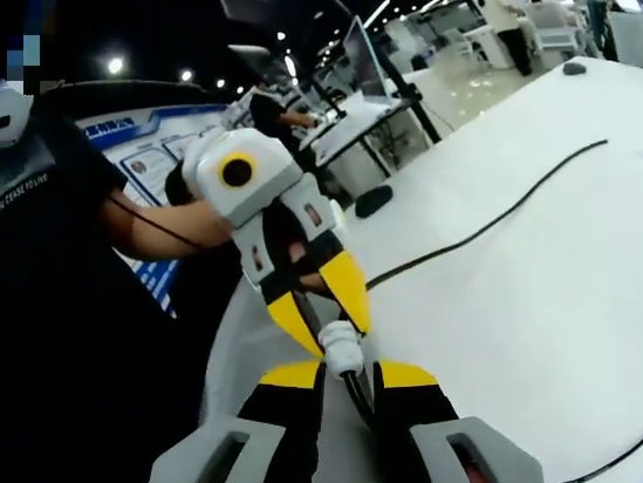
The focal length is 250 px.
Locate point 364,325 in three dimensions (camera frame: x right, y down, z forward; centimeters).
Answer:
(2.8, 5.5, 15.5)

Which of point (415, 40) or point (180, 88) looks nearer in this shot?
point (180, 88)

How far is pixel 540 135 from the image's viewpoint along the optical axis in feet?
1.018

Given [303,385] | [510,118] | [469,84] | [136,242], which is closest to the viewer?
[303,385]

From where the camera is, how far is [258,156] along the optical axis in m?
0.146

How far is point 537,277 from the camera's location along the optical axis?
7.79 inches

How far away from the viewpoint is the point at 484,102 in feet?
6.766

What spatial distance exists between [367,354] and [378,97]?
0.617 metres

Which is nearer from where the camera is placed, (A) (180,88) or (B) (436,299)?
(B) (436,299)

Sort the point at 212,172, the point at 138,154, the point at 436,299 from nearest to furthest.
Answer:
the point at 212,172 → the point at 436,299 → the point at 138,154

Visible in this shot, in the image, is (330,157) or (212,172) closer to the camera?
(212,172)

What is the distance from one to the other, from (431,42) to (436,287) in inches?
233.03

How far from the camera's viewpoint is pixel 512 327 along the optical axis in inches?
7.42

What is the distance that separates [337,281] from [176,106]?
121.66 inches

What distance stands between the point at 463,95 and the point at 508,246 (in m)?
3.460

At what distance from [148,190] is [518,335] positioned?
207.8cm

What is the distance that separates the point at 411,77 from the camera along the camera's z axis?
1595mm

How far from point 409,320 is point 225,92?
4.260m

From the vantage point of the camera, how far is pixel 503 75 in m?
2.193

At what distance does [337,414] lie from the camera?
255mm

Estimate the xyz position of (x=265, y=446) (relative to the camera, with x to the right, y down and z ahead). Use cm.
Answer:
(-1.5, 5.0, 4.4)

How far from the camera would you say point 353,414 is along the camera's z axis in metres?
0.247

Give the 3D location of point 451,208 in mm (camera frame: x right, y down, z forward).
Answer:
(219, -57, 377)
